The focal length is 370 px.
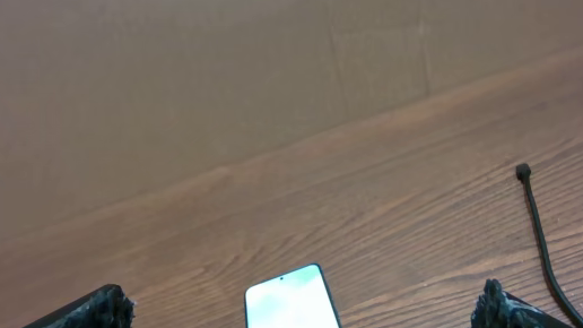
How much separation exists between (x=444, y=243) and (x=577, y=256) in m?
0.100

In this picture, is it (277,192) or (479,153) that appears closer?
(479,153)

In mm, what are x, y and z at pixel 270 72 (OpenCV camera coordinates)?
(-32, -144, 589)

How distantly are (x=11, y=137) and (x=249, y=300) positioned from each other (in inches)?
19.17

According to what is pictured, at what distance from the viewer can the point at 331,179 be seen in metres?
0.488

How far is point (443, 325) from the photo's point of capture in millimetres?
258

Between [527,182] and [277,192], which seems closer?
[527,182]

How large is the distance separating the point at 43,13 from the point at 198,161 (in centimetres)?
29.2

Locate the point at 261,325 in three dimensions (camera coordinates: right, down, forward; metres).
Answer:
(-0.025, 0.134, 0.301)

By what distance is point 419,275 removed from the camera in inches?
12.00

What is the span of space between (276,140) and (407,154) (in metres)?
0.236

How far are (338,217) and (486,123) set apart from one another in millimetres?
257

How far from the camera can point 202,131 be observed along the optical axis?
2.006 ft

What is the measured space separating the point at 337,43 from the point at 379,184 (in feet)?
0.854

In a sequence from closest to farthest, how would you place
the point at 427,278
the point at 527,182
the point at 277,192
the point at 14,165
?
the point at 427,278 → the point at 527,182 → the point at 277,192 → the point at 14,165

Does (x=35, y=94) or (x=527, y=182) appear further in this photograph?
(x=35, y=94)

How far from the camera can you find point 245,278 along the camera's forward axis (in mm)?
369

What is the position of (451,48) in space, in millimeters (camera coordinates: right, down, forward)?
(269, -195, 611)

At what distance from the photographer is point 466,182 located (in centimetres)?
39.3

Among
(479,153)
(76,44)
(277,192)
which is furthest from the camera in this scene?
(76,44)

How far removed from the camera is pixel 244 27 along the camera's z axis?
0.559 m

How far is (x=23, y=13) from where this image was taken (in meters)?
0.514

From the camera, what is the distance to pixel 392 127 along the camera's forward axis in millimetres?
571
